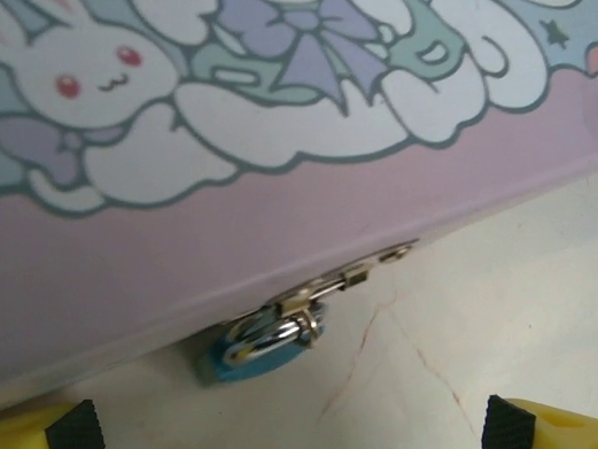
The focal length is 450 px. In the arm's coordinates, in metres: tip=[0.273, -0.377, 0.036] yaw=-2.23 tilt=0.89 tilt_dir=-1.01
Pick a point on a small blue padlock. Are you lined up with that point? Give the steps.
Small blue padlock: pixel (258, 346)
Going straight down, the gripper lands at: (258, 424)
Offset right in the image ~ -0.004 m
Offset up in the image ~ 0.017 m
Image right, in the arm's axes = (cos(yaw), sin(yaw)) = (cos(-2.23), sin(-2.23)) = (-0.612, -0.790)
Image up, in the arm's axes = (-sin(yaw), cos(yaw)) = (0.790, -0.612)
Move = offset right * image right + offset up * image up = -0.004 * (-0.612, -0.790) + 0.017 * (0.790, -0.612) = (0.016, -0.007) m
Target = tip + move = (0.273, -0.377) + (0.016, -0.007) = (0.289, -0.384) m
Length of the move = sqrt(0.016**2 + (-0.007)**2) = 0.017 m
Lined up (within 0.02 m)? 0.017 < 0.02, so yes
